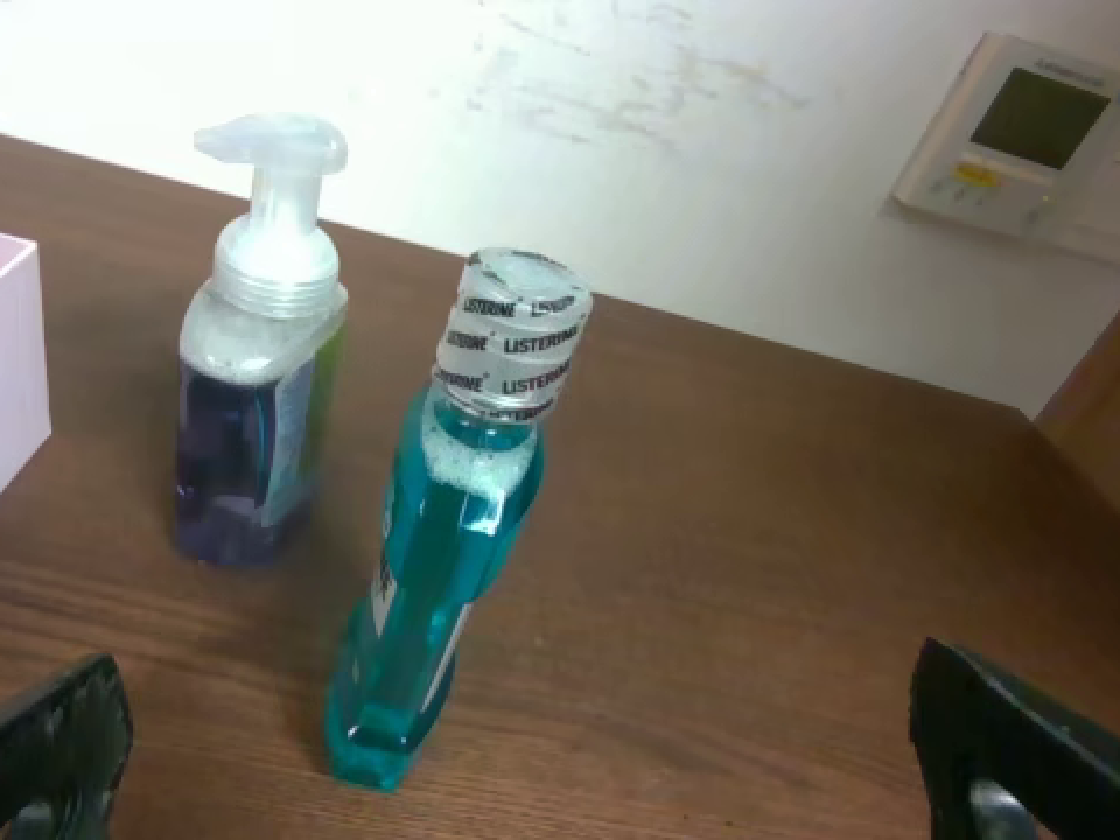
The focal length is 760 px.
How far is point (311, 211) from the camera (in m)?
0.249
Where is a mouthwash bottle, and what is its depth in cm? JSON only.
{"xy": [467, 458], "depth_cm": 17.9}
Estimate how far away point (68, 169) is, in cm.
54.7
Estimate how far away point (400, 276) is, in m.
0.557
